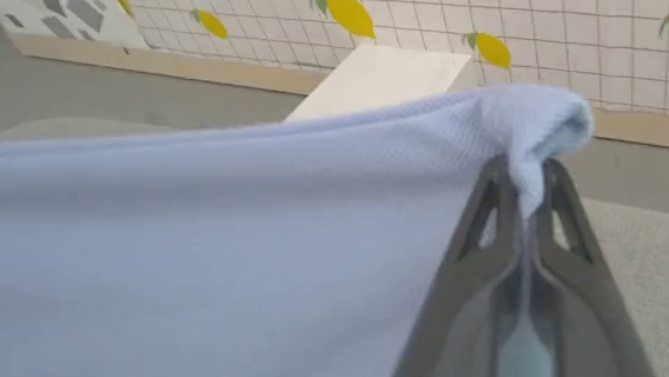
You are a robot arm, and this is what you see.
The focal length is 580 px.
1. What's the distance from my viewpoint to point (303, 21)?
That's 105 centimetres.
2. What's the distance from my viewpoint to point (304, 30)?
That's 107 centimetres.
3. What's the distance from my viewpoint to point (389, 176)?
That's 14 centimetres.
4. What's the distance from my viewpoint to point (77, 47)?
That's 156 centimetres.
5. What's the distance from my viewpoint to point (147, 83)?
That's 144 centimetres.
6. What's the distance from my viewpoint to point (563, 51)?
That's 78 centimetres.
